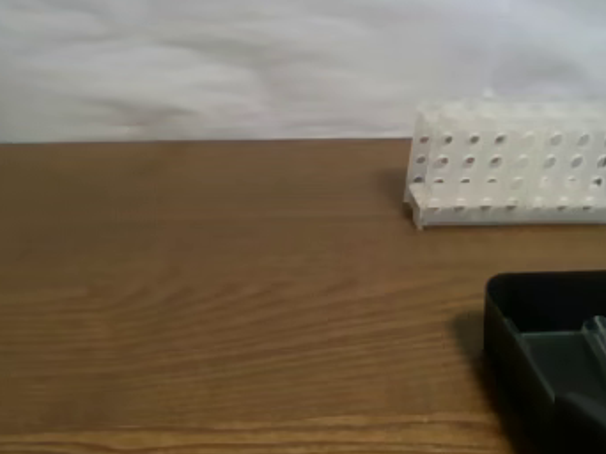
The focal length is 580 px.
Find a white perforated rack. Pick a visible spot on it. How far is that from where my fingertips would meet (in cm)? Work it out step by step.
Where the fingertips would meet: at (261, 428), depth: about 9.7 cm
White perforated rack: at (512, 162), depth: about 45.7 cm
Forward = object depth - fingertip depth = 45.7 - 9.7 = 36.0 cm
Right of the fingertips: about 20.2 cm
Down from the fingertips: about -7.9 cm
Straight-line distance = sqrt(forward^2 + right^2 + down^2) = sqrt(36.0^2 + 20.2^2 + (-7.9)^2) = 42.0 cm
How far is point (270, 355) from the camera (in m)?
0.36
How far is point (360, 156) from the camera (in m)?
0.60
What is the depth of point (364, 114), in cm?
63.4
